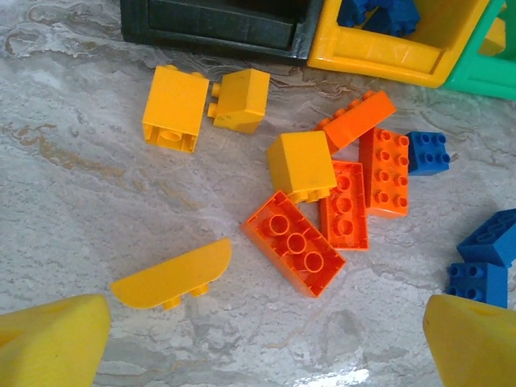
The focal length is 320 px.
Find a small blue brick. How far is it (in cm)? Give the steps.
Pixel: (427, 151)
Opposite edges: (427, 131), (430, 175)
Size in pixels = √((430 − 427)² + (175 − 131)²) = 44 px
True size ≈ 3.5 cm
Distance = focal length × true size ÷ size in pixels = 320 × 3.5 ÷ 44 = 25.5 cm
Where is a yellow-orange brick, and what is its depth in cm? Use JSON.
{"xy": [302, 165], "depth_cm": 19.9}
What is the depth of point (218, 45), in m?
0.202
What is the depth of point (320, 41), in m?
0.211
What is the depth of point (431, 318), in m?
0.090
